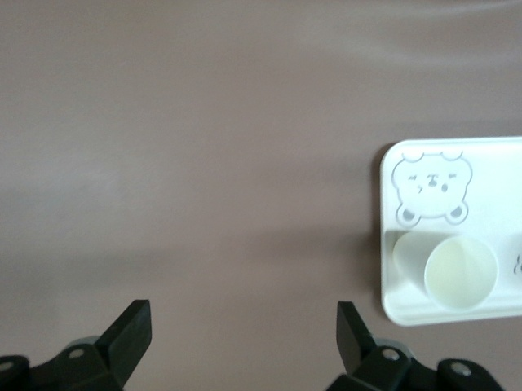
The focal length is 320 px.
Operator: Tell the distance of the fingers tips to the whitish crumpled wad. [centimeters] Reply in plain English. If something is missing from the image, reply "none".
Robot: none
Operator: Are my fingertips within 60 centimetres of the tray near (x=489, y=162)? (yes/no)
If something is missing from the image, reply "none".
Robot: Yes.
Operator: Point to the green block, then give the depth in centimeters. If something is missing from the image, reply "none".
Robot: none
